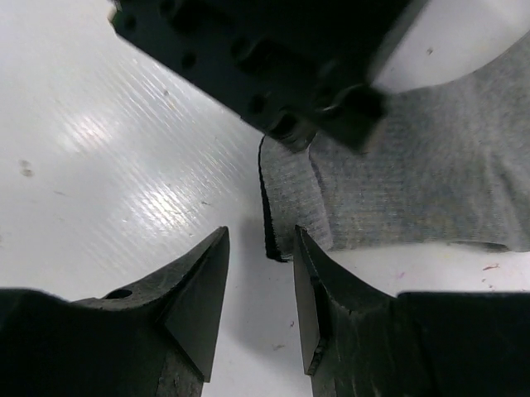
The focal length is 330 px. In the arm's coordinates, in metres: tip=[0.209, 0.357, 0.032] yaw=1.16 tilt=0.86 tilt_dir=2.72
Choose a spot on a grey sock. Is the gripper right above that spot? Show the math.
Grey sock: pixel (444, 175)
Where the gripper would land: (261, 230)
Error right in the picture ≈ 0.098 m
Error up in the picture ≈ 0.030 m
Picture right, in the arm's axes = (cos(yaw), sin(yaw)) = (cos(1.16), sin(1.16)) = (0.399, 0.917)
Picture up, in the arm's axes = (-sin(yaw), cos(yaw)) = (-0.917, 0.399)
Move = error right × picture right + error up × picture up = 0.098 × (0.399, 0.917) + 0.030 × (-0.917, 0.399) = (0.012, 0.102) m
Target = tip + move = (0.209, 0.357) + (0.012, 0.102) = (0.221, 0.459) m
Length of the move = √(0.012² + 0.102²) = 0.103 m
Lined up (within 0.02 m)? 0.103 ≥ 0.02, so no
